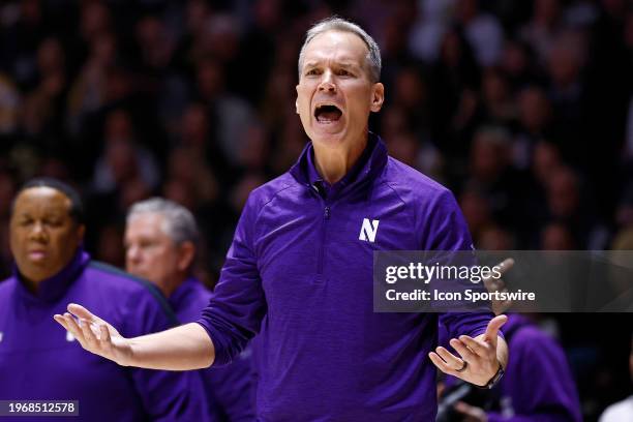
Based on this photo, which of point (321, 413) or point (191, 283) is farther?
point (191, 283)

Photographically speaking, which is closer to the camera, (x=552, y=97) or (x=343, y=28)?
(x=343, y=28)

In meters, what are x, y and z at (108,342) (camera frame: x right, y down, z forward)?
(-0.58, 0.37, 6.07)

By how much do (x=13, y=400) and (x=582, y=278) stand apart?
2.50 meters

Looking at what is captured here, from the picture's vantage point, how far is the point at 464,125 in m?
15.9

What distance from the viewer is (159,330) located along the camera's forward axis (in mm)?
8727

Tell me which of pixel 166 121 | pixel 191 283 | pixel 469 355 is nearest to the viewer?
pixel 469 355

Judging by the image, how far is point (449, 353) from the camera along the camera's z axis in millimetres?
5652

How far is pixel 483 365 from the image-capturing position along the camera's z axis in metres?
5.66

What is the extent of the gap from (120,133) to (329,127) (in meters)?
11.7

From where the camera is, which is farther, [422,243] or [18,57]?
[18,57]

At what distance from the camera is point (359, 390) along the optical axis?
19.5ft

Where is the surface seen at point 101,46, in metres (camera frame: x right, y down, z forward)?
(-1.87, -1.44, 19.00)

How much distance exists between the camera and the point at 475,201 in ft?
46.6

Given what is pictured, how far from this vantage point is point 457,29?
54.3 feet

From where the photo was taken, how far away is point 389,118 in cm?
1608

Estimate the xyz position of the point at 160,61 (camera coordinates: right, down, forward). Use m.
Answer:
(-1.38, -1.32, 19.28)

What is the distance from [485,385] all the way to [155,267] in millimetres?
5181

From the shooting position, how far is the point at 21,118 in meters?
18.8

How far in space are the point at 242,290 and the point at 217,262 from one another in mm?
8799

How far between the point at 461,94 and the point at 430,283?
10159 mm

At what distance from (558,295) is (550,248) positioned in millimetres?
6378

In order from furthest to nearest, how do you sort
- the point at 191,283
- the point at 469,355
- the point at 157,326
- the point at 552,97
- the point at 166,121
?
1. the point at 166,121
2. the point at 552,97
3. the point at 191,283
4. the point at 157,326
5. the point at 469,355
